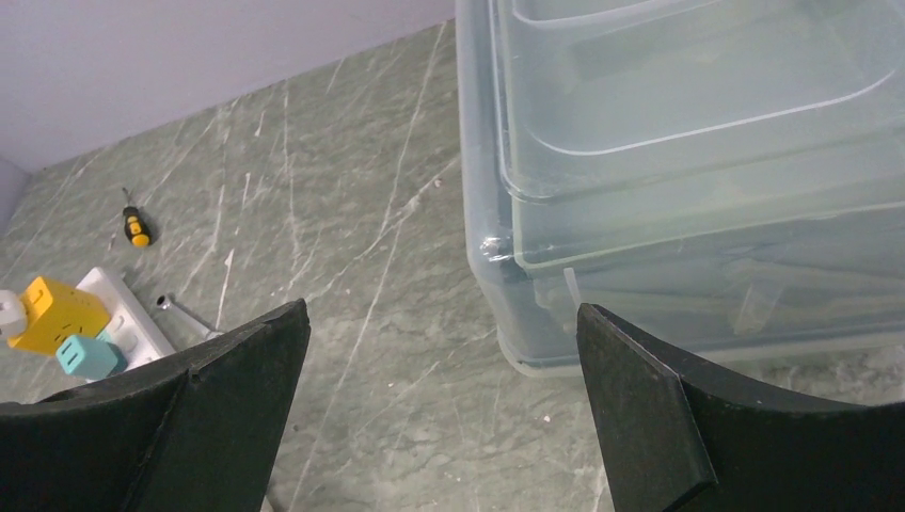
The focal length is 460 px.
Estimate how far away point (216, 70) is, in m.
0.651
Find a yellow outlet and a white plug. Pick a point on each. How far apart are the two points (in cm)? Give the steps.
Yellow outlet: at (64, 312), depth: about 47.3 cm
White plug: at (14, 320), depth: about 44.7 cm
Gap in the image plane: about 2.6 cm
Depth gap = 47.3 - 44.7 = 2.6 cm
Total distance = sqrt(gap in the image plane^2 + depth gap^2) = sqrt(2.6^2 + 2.6^2) = 3.7 cm
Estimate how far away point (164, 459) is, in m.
0.078
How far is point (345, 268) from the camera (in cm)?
46.7
